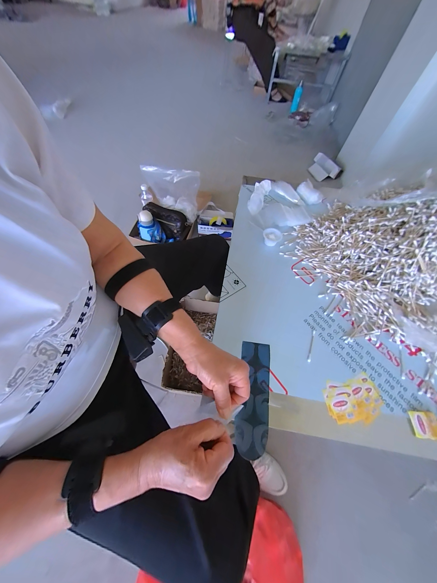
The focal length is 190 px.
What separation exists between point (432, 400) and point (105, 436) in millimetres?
578

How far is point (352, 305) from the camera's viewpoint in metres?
0.468

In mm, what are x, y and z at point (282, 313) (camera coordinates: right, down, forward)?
(153, 53, 459)

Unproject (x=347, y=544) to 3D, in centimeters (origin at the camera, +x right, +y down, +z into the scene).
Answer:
(39.4, 77.4, 59.3)

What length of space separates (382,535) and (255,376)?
2.484ft

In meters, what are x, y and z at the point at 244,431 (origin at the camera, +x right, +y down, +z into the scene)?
(0.046, 0.246, 0.341)

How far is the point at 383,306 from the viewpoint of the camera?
450mm

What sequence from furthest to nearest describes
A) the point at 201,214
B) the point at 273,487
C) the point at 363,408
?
1. the point at 201,214
2. the point at 273,487
3. the point at 363,408

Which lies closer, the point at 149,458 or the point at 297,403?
the point at 149,458

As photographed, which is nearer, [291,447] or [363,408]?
[363,408]

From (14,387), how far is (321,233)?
660mm

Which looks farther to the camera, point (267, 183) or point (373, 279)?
point (267, 183)

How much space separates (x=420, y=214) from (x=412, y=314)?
0.732ft

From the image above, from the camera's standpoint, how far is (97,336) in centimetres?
27.7

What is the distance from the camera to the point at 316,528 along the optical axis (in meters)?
0.603

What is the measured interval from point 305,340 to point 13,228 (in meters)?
0.470

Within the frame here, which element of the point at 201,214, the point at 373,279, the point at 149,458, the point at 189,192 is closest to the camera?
the point at 149,458

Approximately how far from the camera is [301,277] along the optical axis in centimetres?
51.0

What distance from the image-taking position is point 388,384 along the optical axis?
0.389 meters

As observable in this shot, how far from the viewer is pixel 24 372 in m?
0.153

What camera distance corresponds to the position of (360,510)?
0.627 metres

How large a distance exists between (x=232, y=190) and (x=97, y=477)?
4.418 ft

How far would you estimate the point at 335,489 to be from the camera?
2.157 ft
